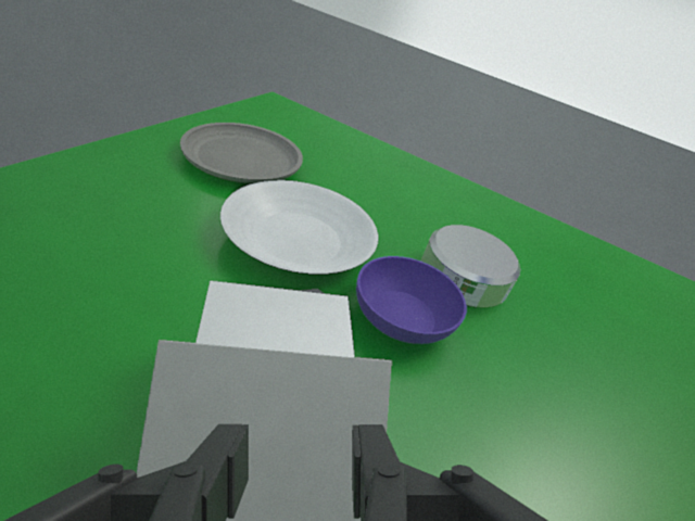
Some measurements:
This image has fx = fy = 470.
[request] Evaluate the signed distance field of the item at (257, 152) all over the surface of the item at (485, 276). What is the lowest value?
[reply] 16.6 centimeters
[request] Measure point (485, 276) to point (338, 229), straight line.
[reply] 14.4 centimeters
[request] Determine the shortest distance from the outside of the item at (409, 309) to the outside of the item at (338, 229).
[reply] 0.6 centimeters
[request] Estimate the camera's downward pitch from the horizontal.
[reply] 37°
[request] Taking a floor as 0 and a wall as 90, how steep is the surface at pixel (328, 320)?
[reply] 0°
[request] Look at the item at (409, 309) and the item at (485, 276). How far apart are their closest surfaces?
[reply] 0.5 centimeters
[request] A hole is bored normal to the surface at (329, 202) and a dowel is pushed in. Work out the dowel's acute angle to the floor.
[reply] 57°
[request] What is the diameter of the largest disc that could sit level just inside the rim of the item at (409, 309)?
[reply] 8.5 centimeters
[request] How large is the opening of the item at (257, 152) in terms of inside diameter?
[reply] 12.2 centimeters
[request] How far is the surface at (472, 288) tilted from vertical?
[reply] 0°
